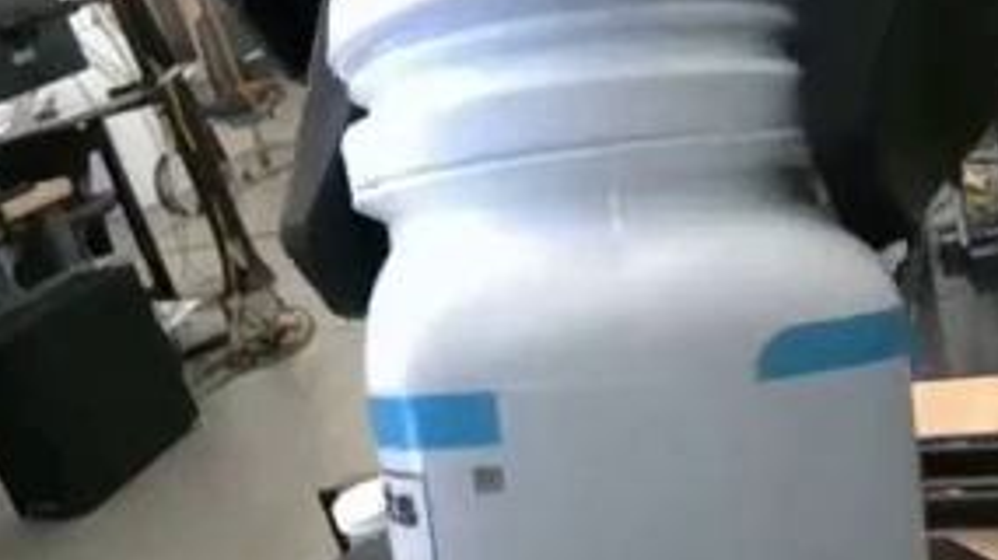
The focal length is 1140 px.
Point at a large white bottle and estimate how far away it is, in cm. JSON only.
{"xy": [632, 337], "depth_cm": 7.4}
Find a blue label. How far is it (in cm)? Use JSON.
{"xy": [421, 421], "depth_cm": 7.8}
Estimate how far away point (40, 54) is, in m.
3.753
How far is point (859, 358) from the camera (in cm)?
7.8
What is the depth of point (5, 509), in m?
3.383
